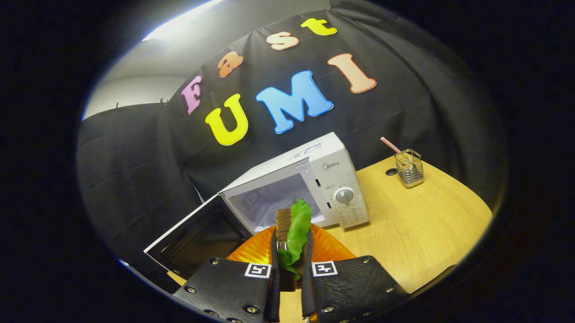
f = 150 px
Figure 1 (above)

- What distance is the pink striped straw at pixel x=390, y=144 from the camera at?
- ~0.444 meters.
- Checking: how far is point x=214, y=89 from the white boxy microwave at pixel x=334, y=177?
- ~0.988 meters.
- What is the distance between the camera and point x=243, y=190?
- ~0.386 meters.
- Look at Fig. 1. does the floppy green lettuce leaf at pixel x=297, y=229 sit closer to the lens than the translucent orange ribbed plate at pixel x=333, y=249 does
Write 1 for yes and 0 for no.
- 0
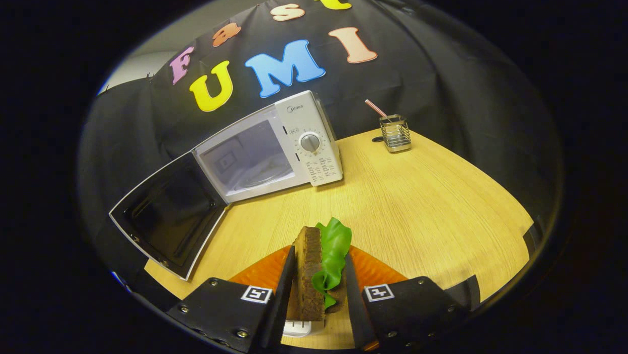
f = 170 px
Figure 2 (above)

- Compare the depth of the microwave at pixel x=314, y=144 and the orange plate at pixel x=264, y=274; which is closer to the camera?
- The orange plate.
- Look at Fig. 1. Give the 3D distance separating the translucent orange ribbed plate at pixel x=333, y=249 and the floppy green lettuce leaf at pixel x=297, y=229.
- ~0.037 meters.
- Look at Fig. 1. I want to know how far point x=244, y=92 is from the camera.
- ~0.724 meters.
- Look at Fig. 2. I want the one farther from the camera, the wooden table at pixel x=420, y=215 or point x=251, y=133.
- Point x=251, y=133.
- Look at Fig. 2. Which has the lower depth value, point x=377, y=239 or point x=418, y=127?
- Point x=377, y=239.
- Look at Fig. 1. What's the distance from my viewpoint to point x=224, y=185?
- ~0.935 meters.
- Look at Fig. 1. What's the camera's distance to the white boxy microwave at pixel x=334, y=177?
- ~0.297 meters.
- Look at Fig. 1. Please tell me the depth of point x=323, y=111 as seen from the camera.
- ~0.672 meters.
